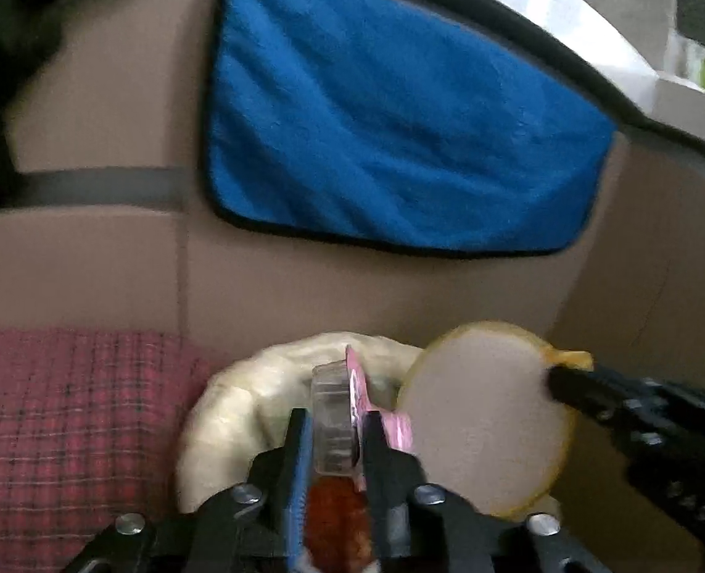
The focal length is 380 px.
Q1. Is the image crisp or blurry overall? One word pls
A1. Blurry

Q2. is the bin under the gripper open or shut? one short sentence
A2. The bin is open, with its lid tipped up to the side.

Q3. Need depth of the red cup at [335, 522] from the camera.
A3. Roughly 0.216 meters.

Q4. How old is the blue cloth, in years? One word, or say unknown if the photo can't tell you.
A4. Unknown

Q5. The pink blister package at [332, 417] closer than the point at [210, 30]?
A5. Yes

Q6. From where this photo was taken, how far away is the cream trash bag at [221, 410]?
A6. Somewhere near 0.213 meters.

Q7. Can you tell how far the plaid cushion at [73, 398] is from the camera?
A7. It's about 0.183 meters away.

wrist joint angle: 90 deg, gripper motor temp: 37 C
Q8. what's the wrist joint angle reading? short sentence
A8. The wrist joint angle reads 90 deg.

